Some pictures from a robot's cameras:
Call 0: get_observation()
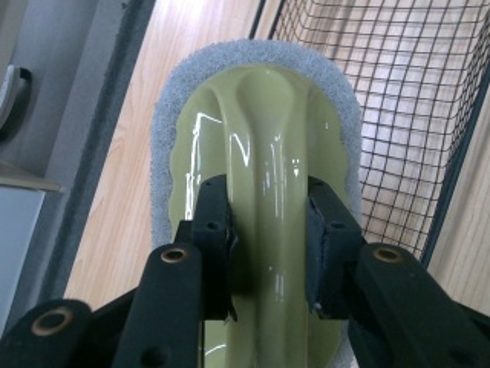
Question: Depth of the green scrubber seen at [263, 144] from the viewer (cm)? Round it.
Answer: 9cm

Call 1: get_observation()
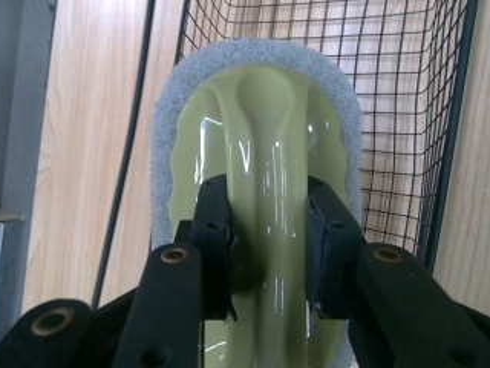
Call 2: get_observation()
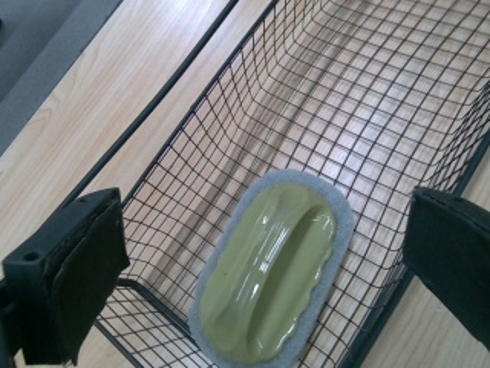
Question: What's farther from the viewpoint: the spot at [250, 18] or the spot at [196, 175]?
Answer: The spot at [250, 18]

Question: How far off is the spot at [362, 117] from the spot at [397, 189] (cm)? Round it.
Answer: 6cm

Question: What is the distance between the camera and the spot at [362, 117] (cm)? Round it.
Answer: 26cm

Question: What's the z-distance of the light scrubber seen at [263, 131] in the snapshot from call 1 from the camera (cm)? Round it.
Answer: 9cm

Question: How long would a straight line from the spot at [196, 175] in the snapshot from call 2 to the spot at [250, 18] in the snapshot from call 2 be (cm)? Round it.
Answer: 16cm

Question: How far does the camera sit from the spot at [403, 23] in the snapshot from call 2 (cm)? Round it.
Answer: 27cm

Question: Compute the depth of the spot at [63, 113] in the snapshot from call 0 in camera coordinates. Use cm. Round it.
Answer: 145cm

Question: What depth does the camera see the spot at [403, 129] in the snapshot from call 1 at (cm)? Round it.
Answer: 22cm

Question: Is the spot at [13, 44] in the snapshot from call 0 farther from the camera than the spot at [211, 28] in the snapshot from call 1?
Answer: Yes

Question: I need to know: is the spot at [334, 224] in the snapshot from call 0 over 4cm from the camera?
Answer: Yes

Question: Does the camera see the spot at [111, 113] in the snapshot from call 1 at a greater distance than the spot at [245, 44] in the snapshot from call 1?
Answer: Yes

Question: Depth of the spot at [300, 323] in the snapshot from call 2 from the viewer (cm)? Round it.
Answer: 20cm

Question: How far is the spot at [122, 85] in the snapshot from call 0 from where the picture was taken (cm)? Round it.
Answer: 130cm

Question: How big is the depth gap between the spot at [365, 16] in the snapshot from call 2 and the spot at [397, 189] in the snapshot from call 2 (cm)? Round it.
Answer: 5cm

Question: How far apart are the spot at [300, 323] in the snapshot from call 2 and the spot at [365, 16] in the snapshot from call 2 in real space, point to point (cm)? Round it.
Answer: 25cm

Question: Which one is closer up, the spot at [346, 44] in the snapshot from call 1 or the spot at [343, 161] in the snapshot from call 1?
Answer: The spot at [343, 161] in the snapshot from call 1

